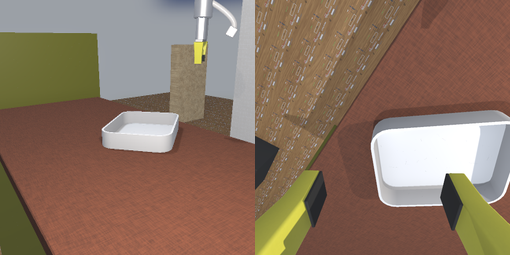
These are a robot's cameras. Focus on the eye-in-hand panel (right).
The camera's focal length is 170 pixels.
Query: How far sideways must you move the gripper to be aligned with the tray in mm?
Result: Right: 102 millimeters.
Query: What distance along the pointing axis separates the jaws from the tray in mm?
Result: 187 millimeters.
